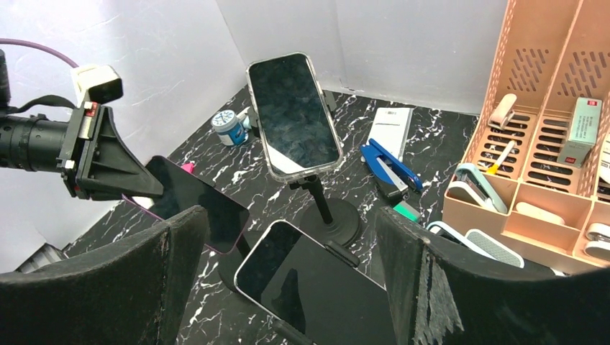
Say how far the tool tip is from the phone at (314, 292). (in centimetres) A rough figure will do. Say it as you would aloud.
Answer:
fourteen centimetres
